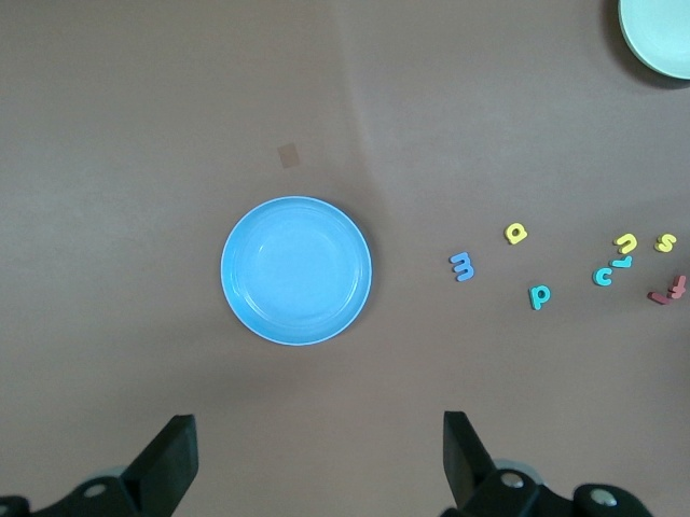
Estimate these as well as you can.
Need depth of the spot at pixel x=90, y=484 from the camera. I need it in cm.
10 cm
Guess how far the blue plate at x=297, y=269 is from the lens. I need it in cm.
57 cm
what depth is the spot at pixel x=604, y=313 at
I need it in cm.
58 cm
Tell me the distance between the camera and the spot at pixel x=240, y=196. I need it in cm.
56 cm
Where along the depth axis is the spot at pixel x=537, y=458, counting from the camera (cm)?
60 cm
